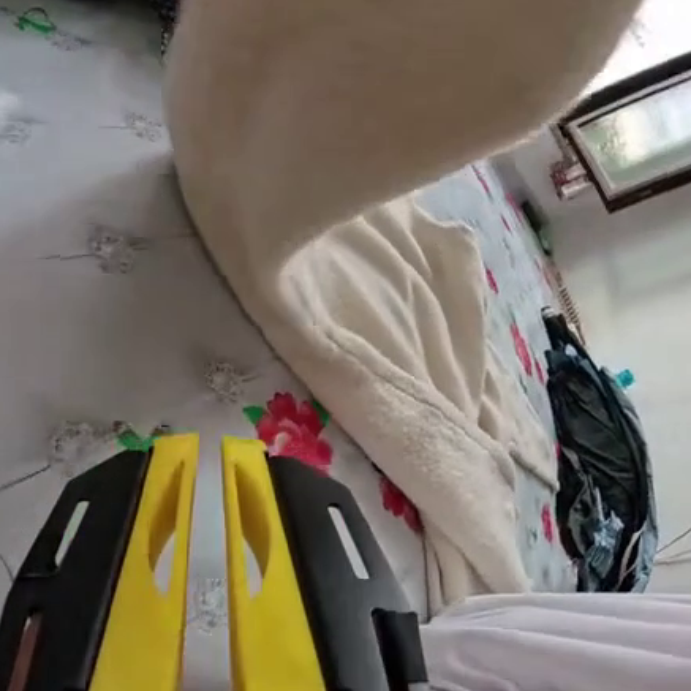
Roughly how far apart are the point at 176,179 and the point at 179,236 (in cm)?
5.3

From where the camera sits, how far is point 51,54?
245 millimetres

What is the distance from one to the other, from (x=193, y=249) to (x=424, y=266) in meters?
0.359

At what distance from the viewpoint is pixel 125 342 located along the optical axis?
8.73 inches

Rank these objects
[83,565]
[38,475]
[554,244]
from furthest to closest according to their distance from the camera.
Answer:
[554,244] → [38,475] → [83,565]

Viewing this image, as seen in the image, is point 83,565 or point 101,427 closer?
point 83,565

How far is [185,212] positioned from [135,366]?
0.426 feet

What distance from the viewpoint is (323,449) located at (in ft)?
1.070

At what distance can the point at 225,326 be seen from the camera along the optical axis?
0.289 meters

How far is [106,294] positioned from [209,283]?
0.262 ft

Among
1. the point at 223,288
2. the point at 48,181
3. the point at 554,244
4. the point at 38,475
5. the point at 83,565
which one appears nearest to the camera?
the point at 83,565

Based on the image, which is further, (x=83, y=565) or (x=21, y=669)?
(x=83, y=565)

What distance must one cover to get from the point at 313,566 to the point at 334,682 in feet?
0.079

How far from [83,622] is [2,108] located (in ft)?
0.966

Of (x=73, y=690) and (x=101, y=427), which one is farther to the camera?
(x=101, y=427)

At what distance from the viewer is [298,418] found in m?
0.316

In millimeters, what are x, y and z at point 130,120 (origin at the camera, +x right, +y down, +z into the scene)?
(-144, -174, 286)

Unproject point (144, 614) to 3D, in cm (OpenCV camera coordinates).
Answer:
(-3.2, 4.5, 6.0)

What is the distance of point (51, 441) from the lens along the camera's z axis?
0.549ft

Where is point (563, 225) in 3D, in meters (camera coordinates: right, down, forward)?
(1.235, -0.695, 2.401)

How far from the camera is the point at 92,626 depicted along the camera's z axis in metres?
0.054

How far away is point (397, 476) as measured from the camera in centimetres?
35.5

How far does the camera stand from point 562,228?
240.2 cm
